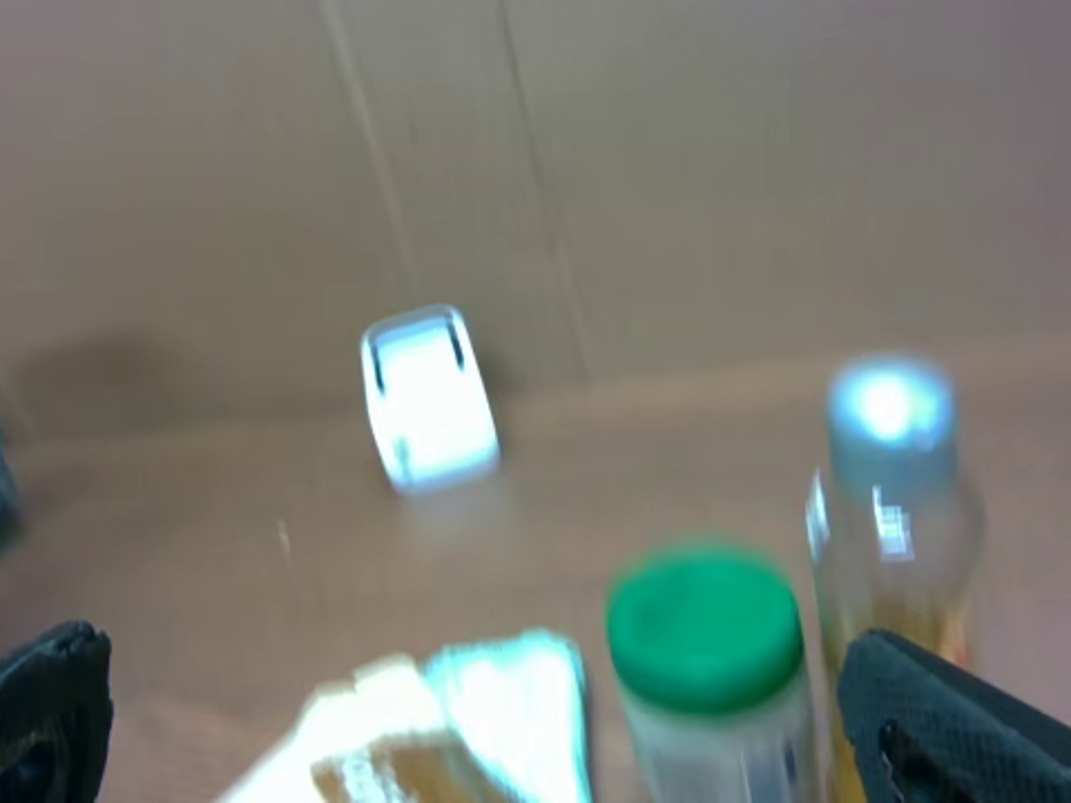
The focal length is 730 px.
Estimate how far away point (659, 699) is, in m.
0.23
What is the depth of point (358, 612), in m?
0.43
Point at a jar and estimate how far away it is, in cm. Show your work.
Pixel: (706, 623)
Opposite edges: (623, 691), (805, 667)
Size in pixels = sqrt((805 - 623)^2 + (691 - 667)^2) = 184 px
True size: about 5.8 cm
Depth = focal length * true size / size in pixels = 730 * 5.8 / 184 = 23.0 cm
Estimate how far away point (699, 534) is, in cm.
41.5
